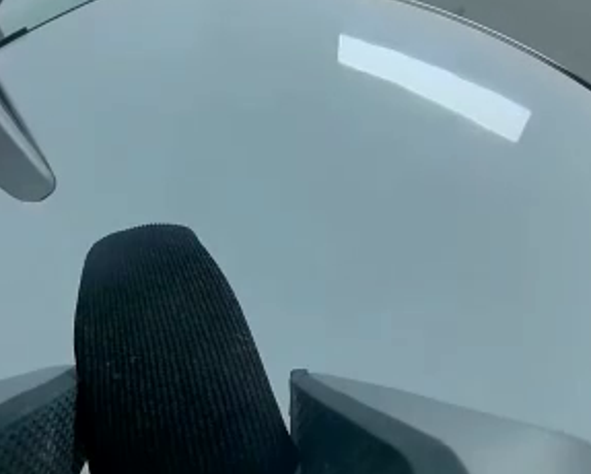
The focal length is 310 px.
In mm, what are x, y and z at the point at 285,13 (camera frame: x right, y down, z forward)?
(3, -358, 442)

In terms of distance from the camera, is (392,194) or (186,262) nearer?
(186,262)

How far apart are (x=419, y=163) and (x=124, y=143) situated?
0.876ft

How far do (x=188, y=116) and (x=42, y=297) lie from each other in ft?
0.71

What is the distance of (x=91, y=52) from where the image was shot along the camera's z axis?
0.39 metres

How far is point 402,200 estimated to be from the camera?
0.778ft

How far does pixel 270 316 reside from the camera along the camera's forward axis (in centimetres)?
18.3

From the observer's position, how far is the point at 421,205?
0.24 meters

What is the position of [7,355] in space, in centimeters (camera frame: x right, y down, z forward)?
(-18.6, 8.8, 14.5)

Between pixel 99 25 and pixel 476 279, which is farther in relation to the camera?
pixel 99 25

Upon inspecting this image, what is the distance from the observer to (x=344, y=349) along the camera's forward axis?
0.580 ft

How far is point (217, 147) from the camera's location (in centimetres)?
25.9

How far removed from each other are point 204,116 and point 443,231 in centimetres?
23.1

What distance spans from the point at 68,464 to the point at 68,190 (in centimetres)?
23.5

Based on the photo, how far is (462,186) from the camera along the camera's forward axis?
249 millimetres

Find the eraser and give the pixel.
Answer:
[165, 380]

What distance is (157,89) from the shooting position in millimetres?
312

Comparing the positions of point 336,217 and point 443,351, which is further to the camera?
point 336,217
